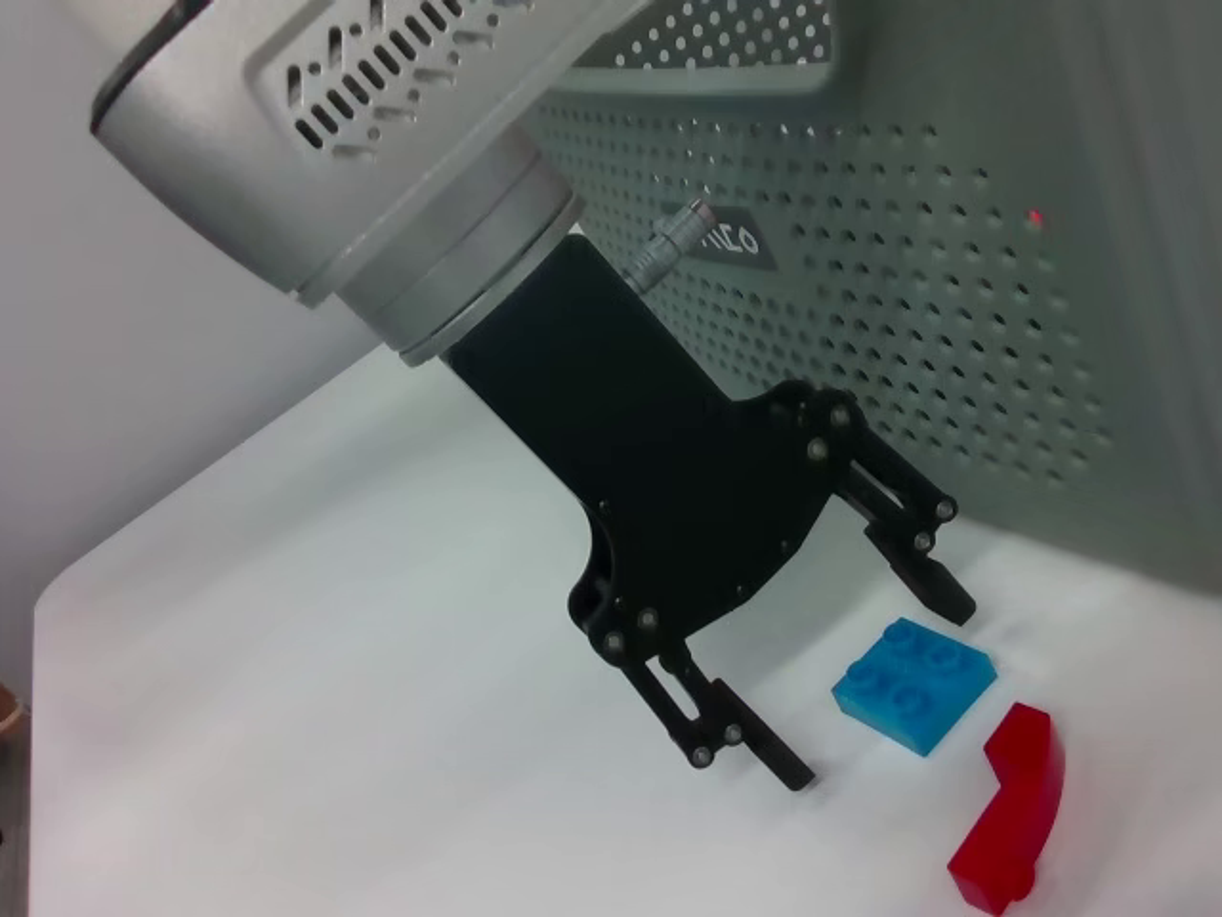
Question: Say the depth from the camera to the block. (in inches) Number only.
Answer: 12

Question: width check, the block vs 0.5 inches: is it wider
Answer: Yep

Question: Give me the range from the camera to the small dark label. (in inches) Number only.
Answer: 14

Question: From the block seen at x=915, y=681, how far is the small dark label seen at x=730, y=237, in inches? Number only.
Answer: 5

